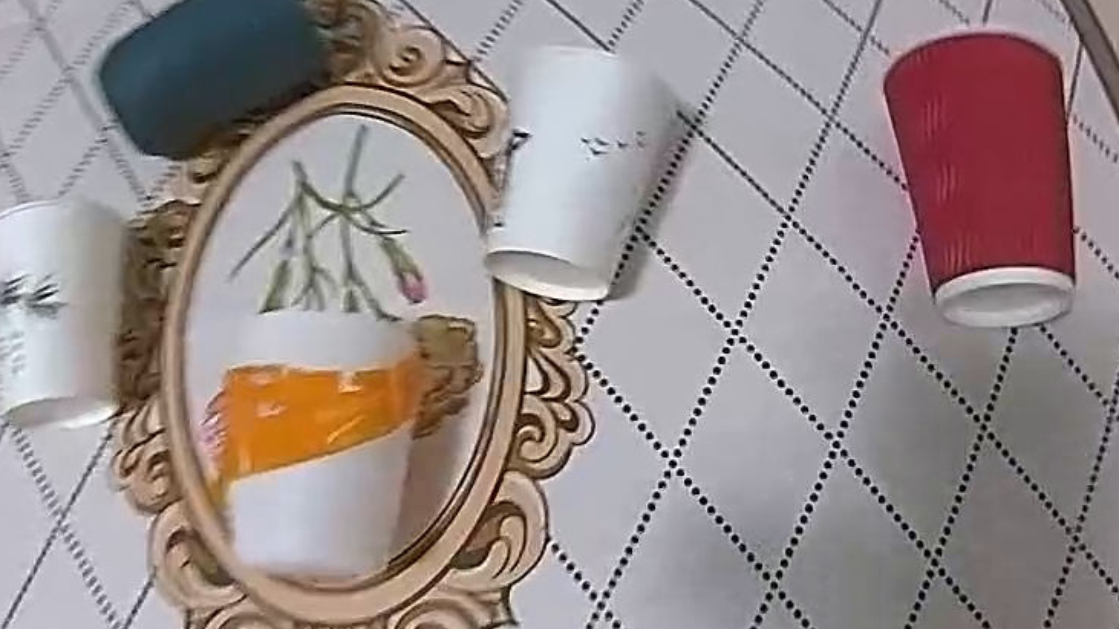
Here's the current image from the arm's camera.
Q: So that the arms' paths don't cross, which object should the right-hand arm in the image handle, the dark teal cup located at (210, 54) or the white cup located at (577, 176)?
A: The white cup.
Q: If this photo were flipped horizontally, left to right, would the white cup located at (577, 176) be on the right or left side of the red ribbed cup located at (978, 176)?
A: Right.
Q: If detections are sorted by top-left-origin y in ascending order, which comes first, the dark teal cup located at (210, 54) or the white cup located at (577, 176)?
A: The dark teal cup.
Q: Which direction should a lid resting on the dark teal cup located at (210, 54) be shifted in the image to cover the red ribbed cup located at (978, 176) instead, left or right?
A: Right.
